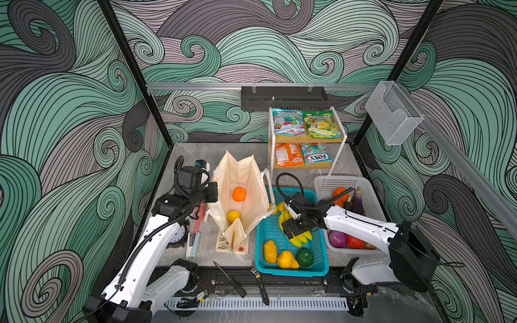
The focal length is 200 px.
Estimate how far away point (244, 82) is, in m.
0.97
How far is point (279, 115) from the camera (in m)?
0.84
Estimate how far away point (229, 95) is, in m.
1.02
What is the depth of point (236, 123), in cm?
116.3
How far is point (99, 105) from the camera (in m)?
0.71
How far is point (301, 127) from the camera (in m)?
0.79
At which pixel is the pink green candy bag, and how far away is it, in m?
(290, 122), 0.796 m
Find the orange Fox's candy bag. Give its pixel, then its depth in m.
(287, 154), 0.935 m
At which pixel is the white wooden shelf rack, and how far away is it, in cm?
(297, 139), 78.9 cm
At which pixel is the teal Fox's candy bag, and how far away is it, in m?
(310, 150), 0.947 m
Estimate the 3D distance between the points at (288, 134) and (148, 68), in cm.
72.1
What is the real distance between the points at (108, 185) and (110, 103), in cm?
32.1
